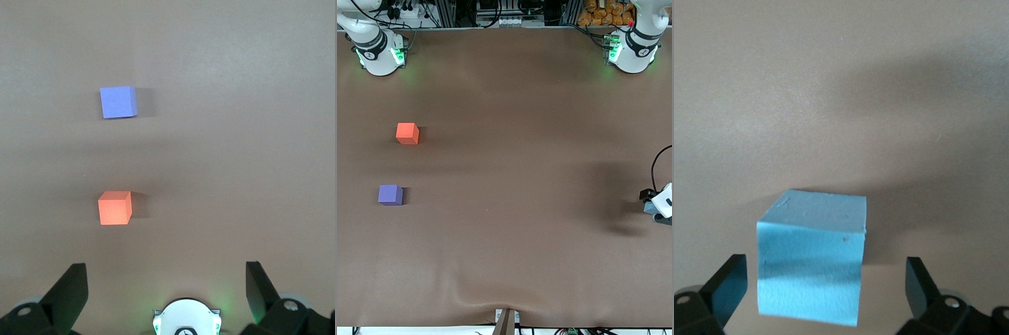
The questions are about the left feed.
[INFO] side shift to align with the purple block located at (x=118, y=102): 11.9 centimeters left
[INFO] Gripper-view vertical move to the purple block located at (x=118, y=102): up
